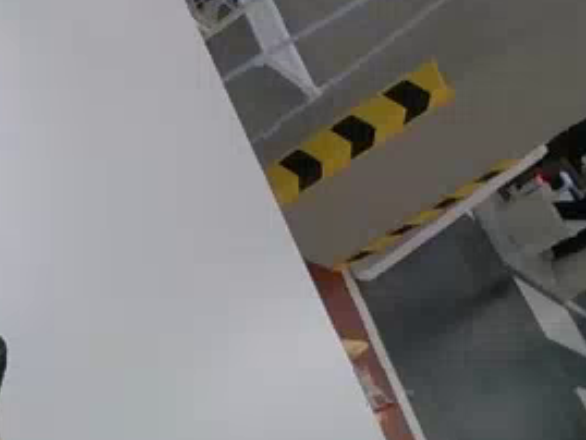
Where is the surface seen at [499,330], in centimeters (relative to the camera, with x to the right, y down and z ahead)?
(126.1, 66.4, 527.2)

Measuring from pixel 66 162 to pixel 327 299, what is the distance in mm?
2657

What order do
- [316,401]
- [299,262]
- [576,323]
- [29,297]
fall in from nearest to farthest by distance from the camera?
[29,297] < [316,401] < [299,262] < [576,323]

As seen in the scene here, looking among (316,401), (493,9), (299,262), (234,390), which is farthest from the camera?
(493,9)

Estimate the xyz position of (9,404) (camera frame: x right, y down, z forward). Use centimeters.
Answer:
(-10.4, 6.7, 33.2)

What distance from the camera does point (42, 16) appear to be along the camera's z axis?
514 millimetres

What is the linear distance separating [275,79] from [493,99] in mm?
662

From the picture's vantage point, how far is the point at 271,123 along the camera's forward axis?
8.430 feet

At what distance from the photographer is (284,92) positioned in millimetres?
2561

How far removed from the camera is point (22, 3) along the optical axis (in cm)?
50.1

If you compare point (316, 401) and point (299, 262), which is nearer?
point (316, 401)

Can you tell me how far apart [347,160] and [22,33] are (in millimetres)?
2054

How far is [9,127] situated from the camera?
1.394 ft

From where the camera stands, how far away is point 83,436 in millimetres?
356

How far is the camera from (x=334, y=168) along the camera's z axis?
252.7 centimetres

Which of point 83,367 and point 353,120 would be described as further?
point 353,120

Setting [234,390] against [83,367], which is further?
[234,390]

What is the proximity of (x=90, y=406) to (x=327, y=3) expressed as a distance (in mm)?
2377

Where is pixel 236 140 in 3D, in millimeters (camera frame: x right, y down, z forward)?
(-44, -63, 674)

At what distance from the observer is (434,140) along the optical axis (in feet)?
8.670

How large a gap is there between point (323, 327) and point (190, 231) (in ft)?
0.457

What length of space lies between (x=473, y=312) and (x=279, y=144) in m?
2.729

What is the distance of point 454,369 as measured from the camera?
13.194ft
